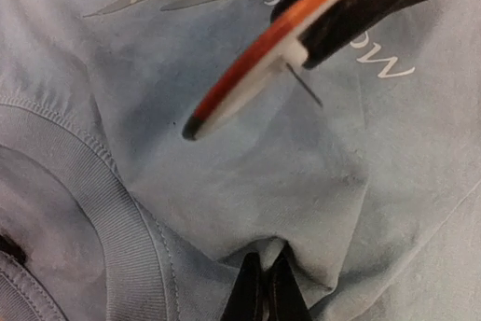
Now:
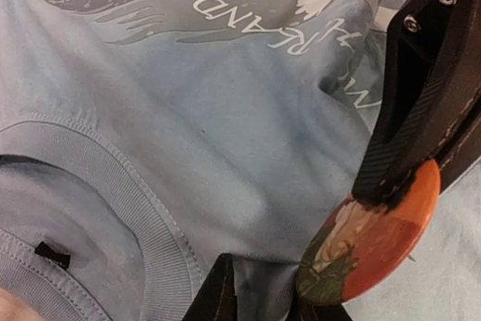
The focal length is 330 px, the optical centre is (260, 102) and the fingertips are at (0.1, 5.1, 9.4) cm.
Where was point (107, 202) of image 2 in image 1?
[70, 191]
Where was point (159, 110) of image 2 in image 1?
[138, 88]
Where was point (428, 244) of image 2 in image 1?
[466, 239]
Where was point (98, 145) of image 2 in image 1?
[66, 131]
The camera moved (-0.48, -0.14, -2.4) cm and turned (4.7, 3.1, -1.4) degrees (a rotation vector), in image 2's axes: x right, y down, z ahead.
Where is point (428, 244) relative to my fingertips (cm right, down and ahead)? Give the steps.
Same point in image 1: (466, 239)
Lens distortion: large, but it has little effect on this depth
Without the rotation = (466, 239) rotated by (-4.7, -3.1, 1.4) degrees = (446, 272)
Disparity in y = 272 − 244 = 28 px
Pixels from centre = 272 − 102 = 170 px
Depth = (focal length × move down − pixels from centre × move ahead) / disparity = (330 × (-0.14) − 170 × (-2.4)) / 28 = (-46.2 − (-408)) / 28 = 361.8 / 28 = 12.9 cm
Right of the camera ≈ 7.8 cm
Down from the camera ≈ 6.6 cm
Offset = (right, down, depth) − fingertips = (7.8, 6.6, 12.9) − (0.1, 5.1, 9.4) = (7.7, 1.5, 3.5) cm
Is that point where the fingertips would close? no
